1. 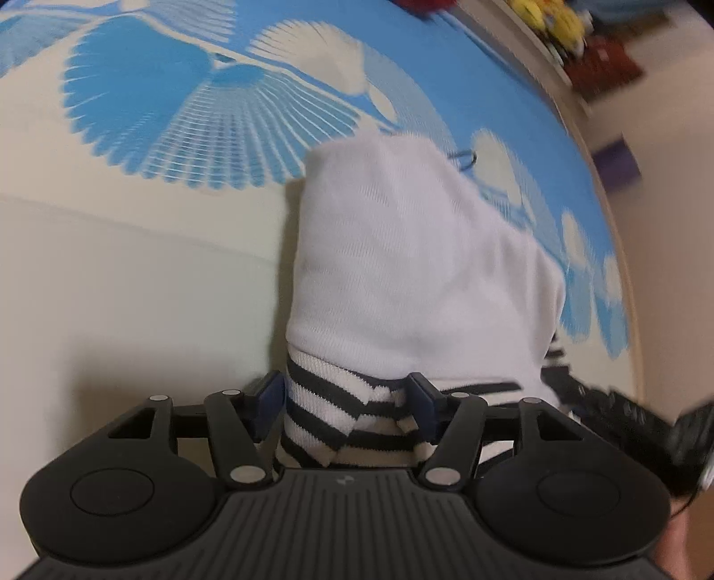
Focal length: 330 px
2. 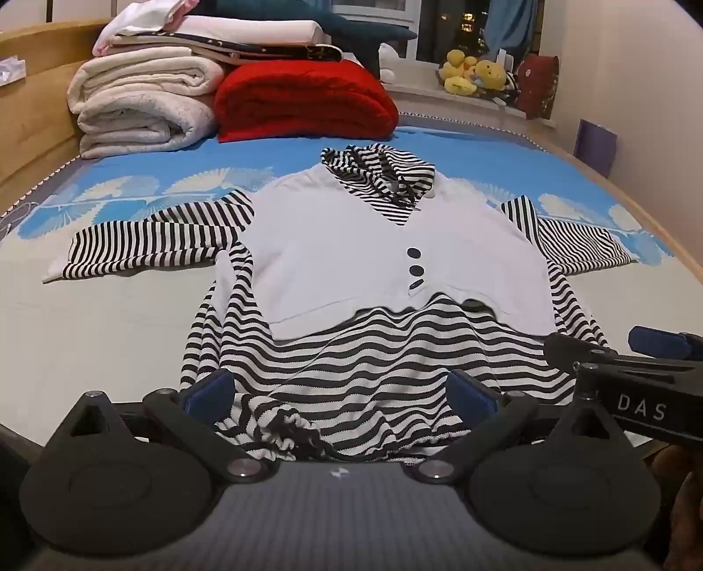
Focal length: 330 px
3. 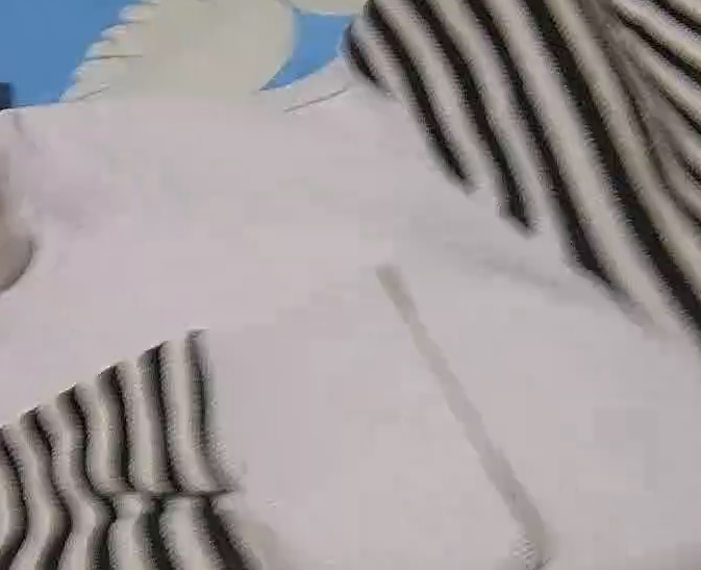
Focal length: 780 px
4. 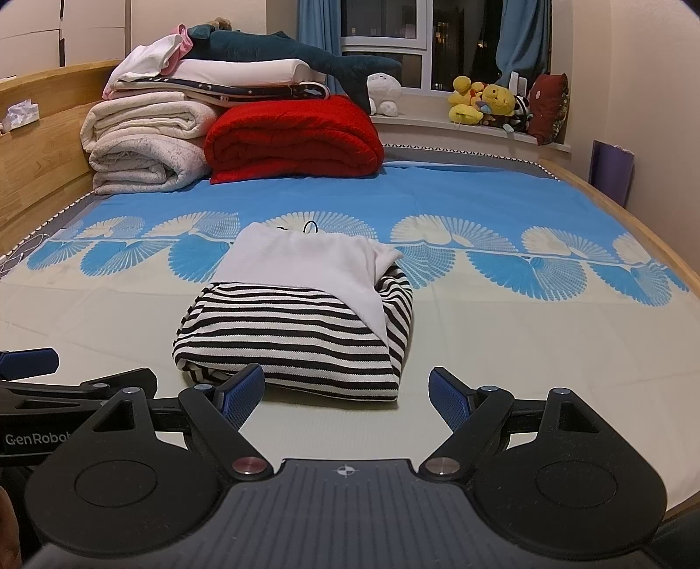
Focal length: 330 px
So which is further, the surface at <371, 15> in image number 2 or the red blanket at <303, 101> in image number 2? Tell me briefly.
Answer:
The surface at <371, 15> in image number 2 is the farther one.
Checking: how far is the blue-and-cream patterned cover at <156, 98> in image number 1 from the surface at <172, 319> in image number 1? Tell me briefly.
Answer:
It comes to 15.5 centimetres.
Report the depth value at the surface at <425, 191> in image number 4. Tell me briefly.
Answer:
89.6 centimetres.
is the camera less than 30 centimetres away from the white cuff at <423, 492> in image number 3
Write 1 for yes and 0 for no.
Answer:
1
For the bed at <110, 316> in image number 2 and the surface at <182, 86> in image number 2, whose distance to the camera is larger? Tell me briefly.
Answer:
The farther one is the surface at <182, 86> in image number 2.
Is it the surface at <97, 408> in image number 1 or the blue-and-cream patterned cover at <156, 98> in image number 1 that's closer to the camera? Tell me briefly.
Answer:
The surface at <97, 408> in image number 1 is nearer.
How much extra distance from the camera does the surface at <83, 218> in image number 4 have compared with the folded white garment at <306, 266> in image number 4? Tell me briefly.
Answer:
Roughly 42.5 centimetres.
